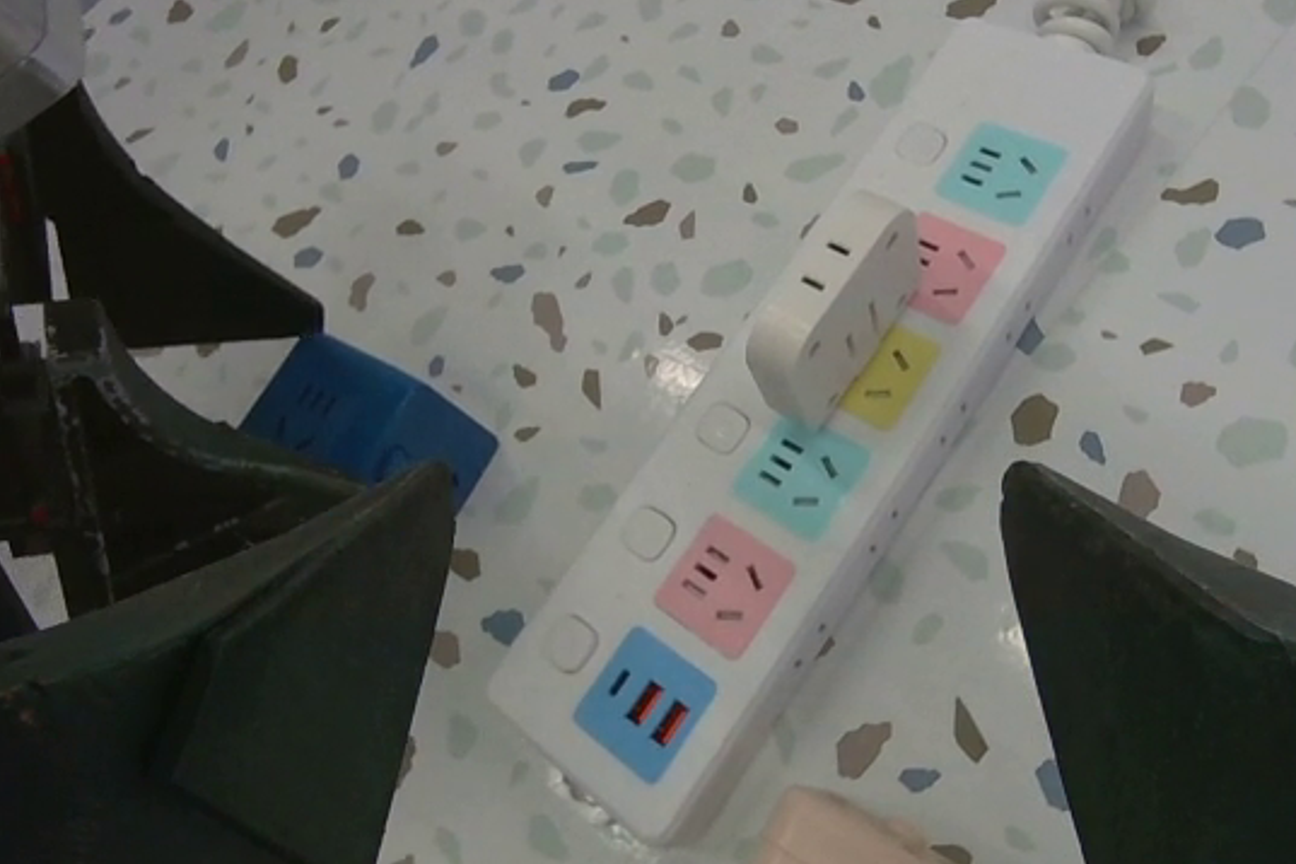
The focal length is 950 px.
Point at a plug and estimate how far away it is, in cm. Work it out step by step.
Location: (850, 278)
Opposite edges: (769, 404), (898, 206)
Apparent span = sqrt((898 - 769)^2 + (404 - 206)^2) = 236 px
Real span: about 6.7 cm
Depth = focal length * real span / apparent span = 950 * 6.7 / 236 = 27.0 cm
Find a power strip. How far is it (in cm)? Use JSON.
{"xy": [652, 672], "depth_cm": 28.4}
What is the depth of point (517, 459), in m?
0.363
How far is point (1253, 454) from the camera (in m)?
0.294
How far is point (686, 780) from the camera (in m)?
0.268
